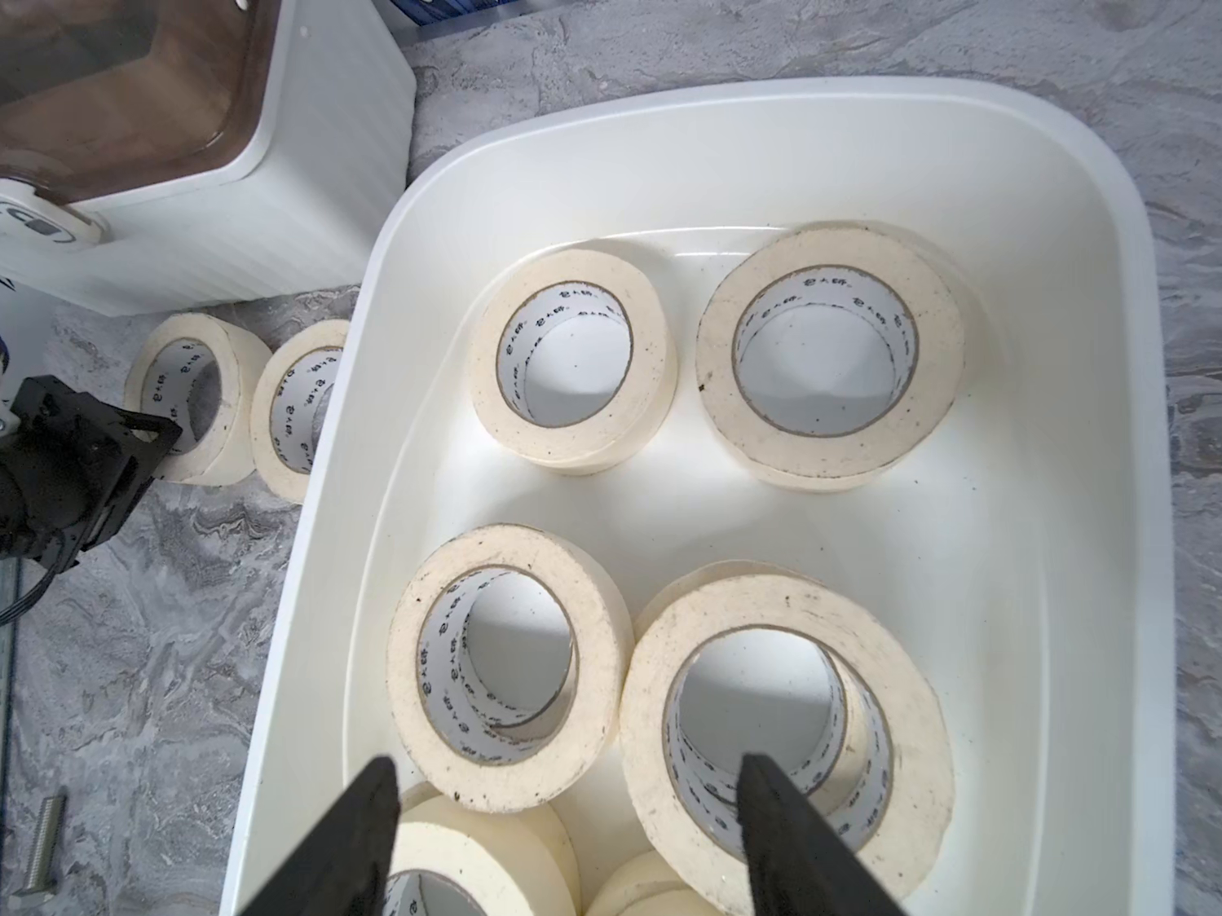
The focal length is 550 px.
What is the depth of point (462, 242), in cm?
32.6
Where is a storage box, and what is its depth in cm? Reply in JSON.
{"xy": [333, 508], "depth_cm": 28.7}
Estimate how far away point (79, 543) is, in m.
0.35
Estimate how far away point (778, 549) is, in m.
0.28
